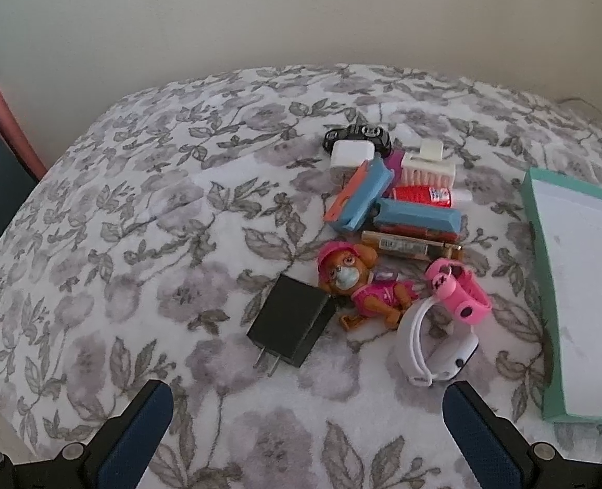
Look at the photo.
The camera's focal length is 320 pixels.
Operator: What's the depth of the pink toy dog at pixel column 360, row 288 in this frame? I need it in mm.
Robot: 216
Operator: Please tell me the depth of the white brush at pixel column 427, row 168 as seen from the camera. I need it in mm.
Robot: 270
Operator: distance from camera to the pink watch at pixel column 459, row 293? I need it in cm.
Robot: 17.2
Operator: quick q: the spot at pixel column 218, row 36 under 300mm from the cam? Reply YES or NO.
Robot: NO
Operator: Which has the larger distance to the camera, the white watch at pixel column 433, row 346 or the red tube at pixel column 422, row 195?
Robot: red tube
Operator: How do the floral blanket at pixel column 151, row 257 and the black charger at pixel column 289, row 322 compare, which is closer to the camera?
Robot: black charger
